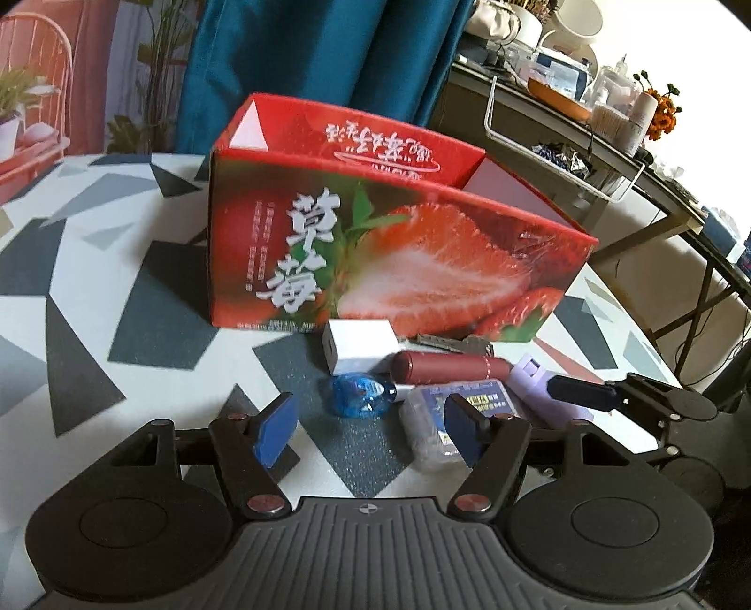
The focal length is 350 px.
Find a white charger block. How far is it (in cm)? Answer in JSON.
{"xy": [359, 345], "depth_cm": 23.5}
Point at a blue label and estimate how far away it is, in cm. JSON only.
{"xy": [432, 403], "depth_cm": 20.9}
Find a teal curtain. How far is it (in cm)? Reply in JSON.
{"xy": [329, 61], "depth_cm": 38.7}
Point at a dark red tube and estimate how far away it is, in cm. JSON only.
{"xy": [450, 368], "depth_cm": 23.7}
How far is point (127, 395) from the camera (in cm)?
17.3
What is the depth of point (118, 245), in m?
0.26
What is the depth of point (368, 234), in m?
0.21
